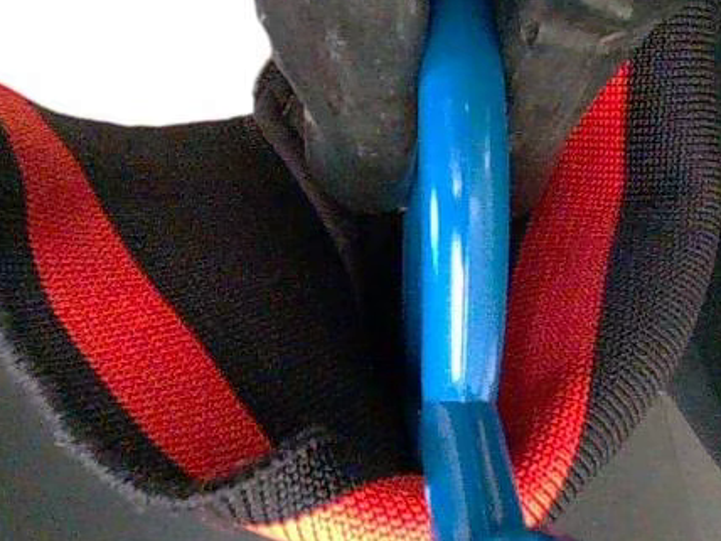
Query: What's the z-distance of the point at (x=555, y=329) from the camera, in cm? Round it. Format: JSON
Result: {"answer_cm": 8}
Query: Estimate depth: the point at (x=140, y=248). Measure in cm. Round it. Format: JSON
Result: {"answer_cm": 8}
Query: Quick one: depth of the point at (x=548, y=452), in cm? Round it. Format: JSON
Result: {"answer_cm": 8}
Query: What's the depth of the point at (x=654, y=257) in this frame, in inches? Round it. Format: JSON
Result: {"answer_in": 3}
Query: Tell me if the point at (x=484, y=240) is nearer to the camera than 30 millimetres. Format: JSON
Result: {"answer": false}
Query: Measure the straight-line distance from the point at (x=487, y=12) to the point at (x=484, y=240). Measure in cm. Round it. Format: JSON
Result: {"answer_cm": 2}
